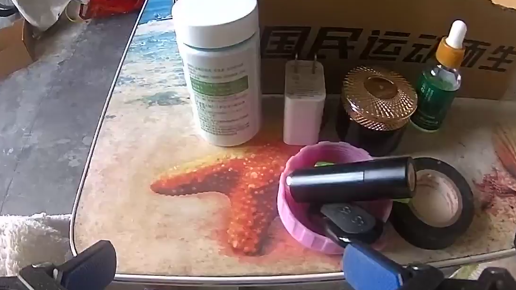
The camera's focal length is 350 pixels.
Prompt: Is the cardboard box at pixel (2, 53) nearer to the camera than the black tape roll at pixel (409, 224), or the other way round?
Response: the black tape roll

Prompt: Tell me how wide the black tube at pixel (391, 177) is.
Response: 0.022 m

Prompt: Please tell me the depth of the white bottle at pixel (215, 19) as seen from the camera.
Response: 0.191 m

